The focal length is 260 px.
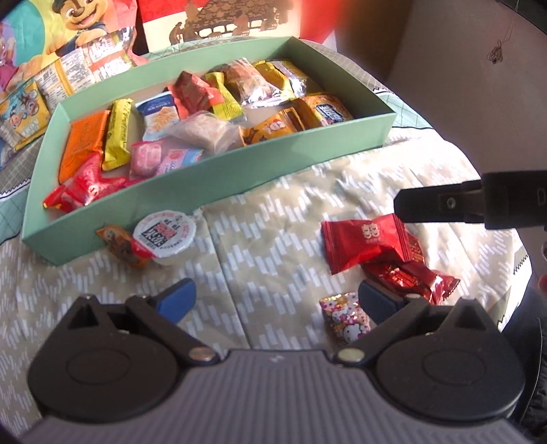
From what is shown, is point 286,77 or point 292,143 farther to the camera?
point 286,77

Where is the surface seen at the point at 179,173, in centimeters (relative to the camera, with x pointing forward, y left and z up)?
(17.2, 6.9, 3.3)

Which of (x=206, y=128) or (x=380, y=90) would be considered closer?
(x=206, y=128)

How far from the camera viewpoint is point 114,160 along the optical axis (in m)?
0.23

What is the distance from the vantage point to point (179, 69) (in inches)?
11.90

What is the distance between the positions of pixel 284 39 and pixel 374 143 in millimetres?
234

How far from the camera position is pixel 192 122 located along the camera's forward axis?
9.73 inches

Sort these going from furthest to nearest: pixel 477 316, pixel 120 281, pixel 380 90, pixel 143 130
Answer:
pixel 380 90 → pixel 143 130 → pixel 120 281 → pixel 477 316

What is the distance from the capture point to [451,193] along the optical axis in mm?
91

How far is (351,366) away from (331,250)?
15.1 centimetres

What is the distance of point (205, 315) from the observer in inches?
6.88

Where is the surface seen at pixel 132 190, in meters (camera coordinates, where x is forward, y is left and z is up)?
(0.162, 0.103, 0.021)

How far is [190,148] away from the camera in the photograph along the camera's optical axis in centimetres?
24.3

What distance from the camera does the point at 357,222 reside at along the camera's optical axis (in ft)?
0.68

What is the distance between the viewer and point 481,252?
21.1 centimetres

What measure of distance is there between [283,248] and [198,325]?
92mm

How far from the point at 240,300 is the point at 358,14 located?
1.12 meters

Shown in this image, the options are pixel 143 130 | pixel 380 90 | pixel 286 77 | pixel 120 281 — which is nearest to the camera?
pixel 120 281

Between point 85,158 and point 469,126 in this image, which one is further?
point 469,126

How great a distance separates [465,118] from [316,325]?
4.132 feet

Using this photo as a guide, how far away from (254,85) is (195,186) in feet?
0.55

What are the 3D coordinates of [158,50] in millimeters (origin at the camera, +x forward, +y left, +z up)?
(376, 227, 329)

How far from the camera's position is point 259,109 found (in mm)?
293
